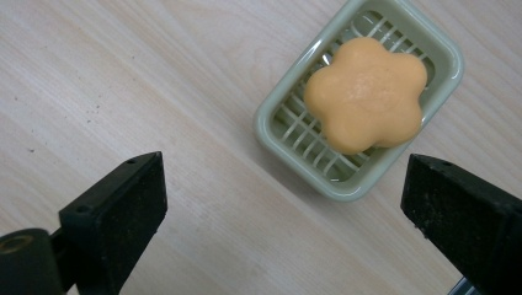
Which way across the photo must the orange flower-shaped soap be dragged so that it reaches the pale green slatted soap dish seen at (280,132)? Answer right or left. left
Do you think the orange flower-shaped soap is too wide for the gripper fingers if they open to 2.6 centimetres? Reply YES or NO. YES
